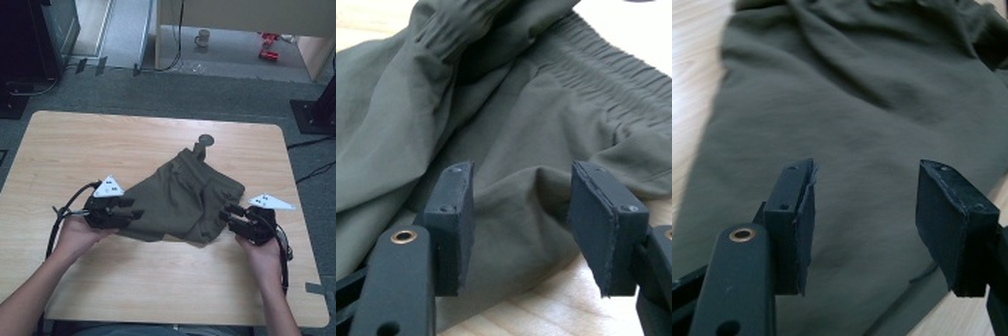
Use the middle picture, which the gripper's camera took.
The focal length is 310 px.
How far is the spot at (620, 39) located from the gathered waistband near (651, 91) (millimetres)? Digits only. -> 90
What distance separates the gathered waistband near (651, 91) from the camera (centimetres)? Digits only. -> 17.0
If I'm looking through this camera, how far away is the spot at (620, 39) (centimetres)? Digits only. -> 23.9
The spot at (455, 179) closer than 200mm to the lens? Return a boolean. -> True
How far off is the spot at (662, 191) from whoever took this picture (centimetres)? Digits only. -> 12.7
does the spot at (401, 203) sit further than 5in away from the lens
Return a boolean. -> True
